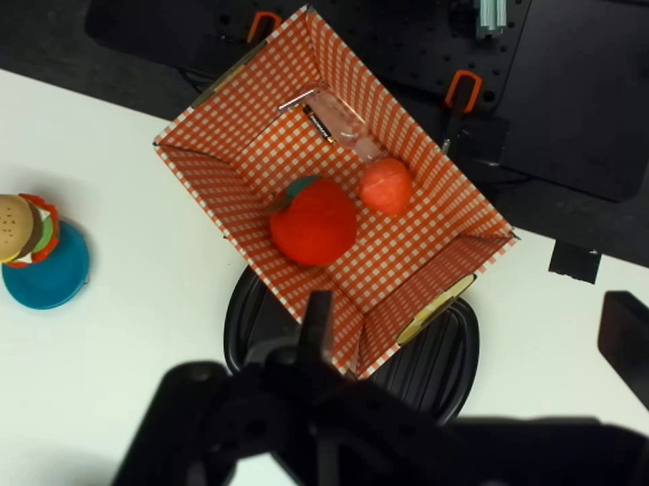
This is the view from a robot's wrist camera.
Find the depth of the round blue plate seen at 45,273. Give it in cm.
54.0 centimeters
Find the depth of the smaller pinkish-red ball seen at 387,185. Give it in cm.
44.8 centimeters
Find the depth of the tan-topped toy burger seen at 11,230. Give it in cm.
49.1 centimeters
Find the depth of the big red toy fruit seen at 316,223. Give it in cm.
42.9 centimeters
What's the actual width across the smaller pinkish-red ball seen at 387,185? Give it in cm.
4.9 centimeters
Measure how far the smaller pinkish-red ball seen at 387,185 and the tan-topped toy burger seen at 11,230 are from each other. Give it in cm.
37.4 centimeters
